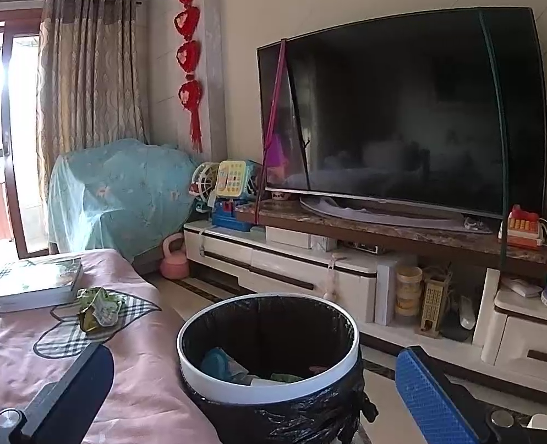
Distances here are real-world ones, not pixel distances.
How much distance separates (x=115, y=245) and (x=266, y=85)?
3.599ft

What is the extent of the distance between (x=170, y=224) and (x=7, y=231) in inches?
95.88

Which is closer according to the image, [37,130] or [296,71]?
[296,71]

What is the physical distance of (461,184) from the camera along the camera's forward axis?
3.324ft

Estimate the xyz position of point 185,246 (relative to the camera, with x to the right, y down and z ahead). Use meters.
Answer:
(-0.493, 0.137, 1.859)

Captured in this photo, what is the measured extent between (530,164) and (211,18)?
1.920 metres

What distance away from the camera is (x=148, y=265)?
1822 millimetres

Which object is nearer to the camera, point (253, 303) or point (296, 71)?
point (253, 303)

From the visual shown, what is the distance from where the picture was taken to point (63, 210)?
1947mm

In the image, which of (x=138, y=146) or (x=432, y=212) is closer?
(x=432, y=212)

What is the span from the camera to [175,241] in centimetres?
185.6

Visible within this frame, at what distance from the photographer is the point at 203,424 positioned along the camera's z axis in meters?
0.245

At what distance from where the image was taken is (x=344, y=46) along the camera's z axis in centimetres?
120.5

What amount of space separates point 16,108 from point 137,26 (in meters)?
1.230

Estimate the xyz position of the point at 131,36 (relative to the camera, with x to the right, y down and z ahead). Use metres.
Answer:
(-1.170, -1.614, 2.387)

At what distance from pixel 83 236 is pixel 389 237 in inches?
61.03

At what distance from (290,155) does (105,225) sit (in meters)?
0.985

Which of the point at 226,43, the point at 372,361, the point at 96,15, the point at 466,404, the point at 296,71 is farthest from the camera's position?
the point at 96,15

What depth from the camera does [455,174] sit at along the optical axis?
1026 mm

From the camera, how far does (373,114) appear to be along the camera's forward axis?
1.200m

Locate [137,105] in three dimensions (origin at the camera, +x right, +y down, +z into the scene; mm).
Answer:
(-1119, -993, 2559)

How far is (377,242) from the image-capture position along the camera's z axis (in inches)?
41.95

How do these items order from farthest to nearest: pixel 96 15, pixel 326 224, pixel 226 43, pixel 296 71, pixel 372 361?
pixel 96 15
pixel 226 43
pixel 296 71
pixel 326 224
pixel 372 361
